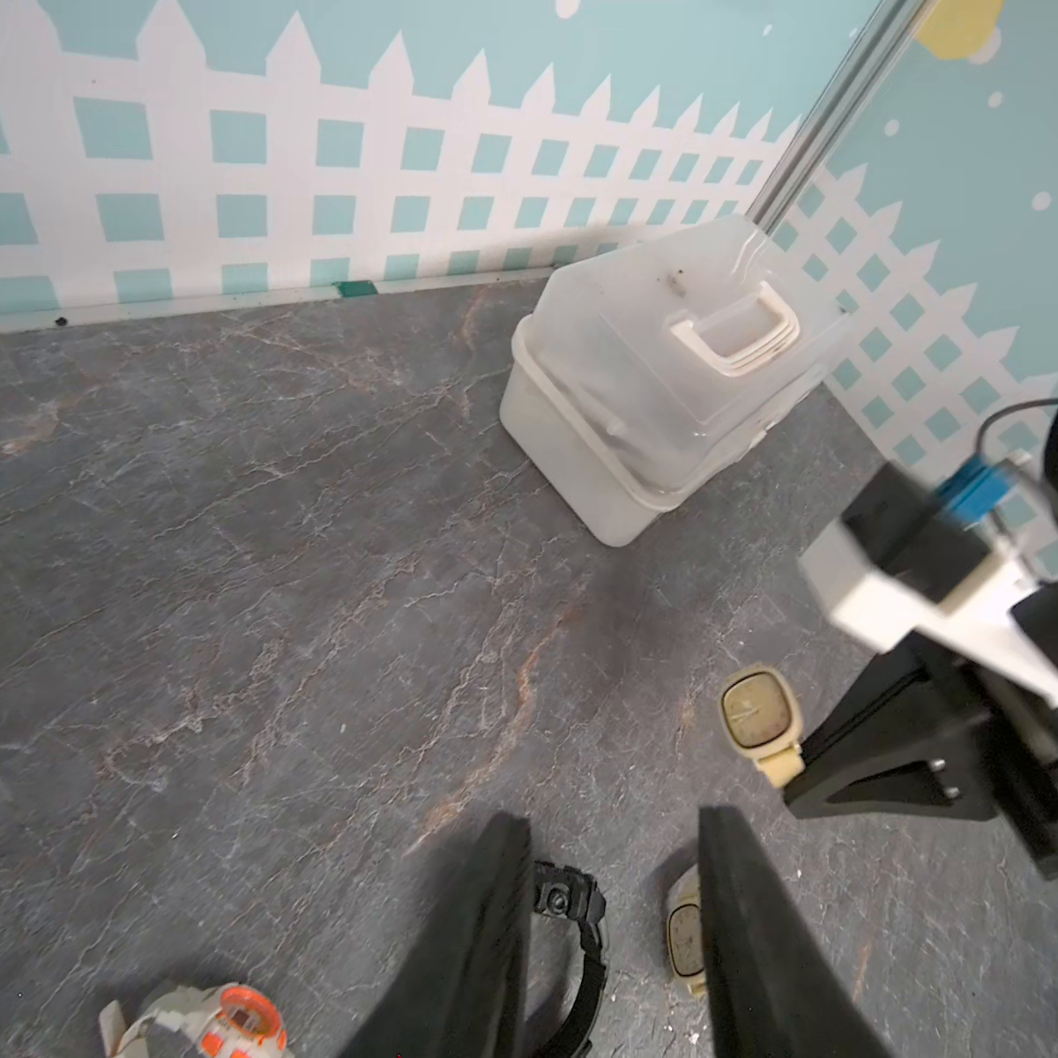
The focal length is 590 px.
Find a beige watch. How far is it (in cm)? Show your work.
Position in the image: (760, 703)
Endpoints: (733, 745), (799, 707)
Apparent size = √((799 - 733)² + (745 - 707)²) = 76 px
Real size ≈ 3.3 cm
Depth = focal length × real size / apparent size = 590 × 3.3 / 76 = 25.6 cm
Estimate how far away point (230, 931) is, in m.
0.244
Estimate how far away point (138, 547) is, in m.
0.300
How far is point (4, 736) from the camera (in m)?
0.244
